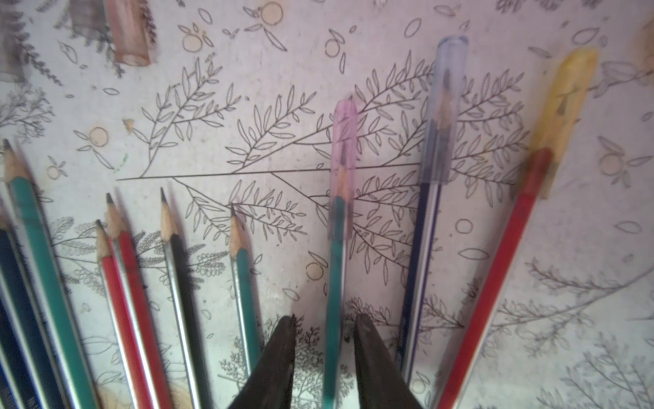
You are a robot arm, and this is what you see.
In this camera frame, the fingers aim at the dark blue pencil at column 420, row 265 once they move up.
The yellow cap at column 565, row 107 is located 4.7 inches from the end effector's fingertips.
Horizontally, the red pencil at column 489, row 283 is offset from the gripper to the right.
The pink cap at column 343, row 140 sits 2.9 inches from the gripper's fingertips.
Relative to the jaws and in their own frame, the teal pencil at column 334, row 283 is 0.2 inches right, 0.7 inches up and 0.3 inches forward.
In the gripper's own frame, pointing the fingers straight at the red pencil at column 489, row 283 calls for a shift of 2.6 inches right and 0.8 inches up.
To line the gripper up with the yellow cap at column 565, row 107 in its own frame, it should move 3.4 inches right and 3.1 inches up.
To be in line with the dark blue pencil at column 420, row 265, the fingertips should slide 1.5 inches right.
